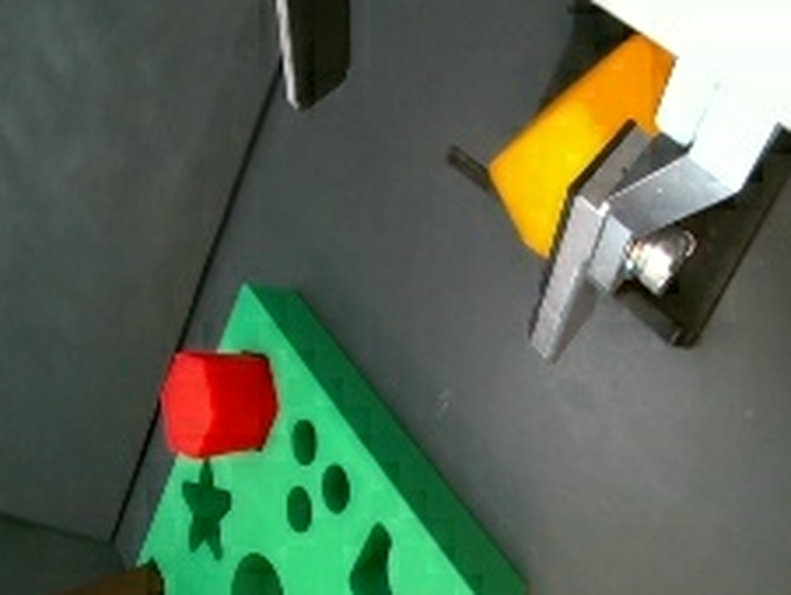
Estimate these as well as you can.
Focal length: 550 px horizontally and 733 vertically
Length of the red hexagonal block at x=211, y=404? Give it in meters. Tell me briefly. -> 0.068 m or so.
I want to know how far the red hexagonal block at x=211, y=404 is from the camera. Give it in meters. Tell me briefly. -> Estimated at 0.319 m.
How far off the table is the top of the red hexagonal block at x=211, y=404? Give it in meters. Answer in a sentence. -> It reaches 0.100 m.
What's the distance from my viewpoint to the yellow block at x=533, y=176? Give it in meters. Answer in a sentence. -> I'd say 0.225 m.
